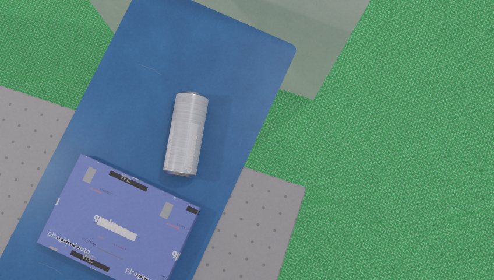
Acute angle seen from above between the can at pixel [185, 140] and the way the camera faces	10°
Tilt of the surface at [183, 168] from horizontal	18°
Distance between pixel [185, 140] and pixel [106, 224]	0.18 m
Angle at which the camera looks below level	82°
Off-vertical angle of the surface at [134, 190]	90°
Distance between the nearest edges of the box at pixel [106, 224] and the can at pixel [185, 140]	0.03 m
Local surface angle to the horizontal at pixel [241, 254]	0°
